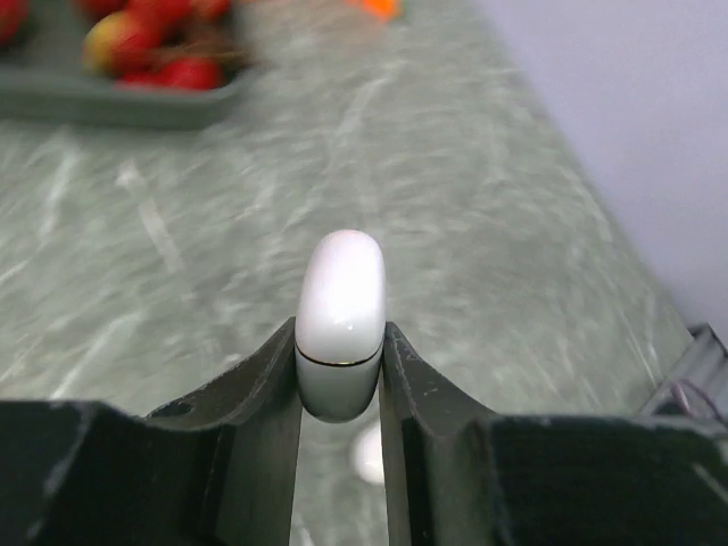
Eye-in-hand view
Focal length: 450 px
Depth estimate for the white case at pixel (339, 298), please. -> Roughly 11.0 centimeters.
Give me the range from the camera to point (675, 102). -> Roughly 59.0 centimeters.
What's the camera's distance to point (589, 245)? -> Roughly 59.4 centimeters.
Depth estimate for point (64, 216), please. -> Roughly 31.1 centimeters.
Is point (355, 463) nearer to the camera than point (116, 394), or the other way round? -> Point (116, 394).
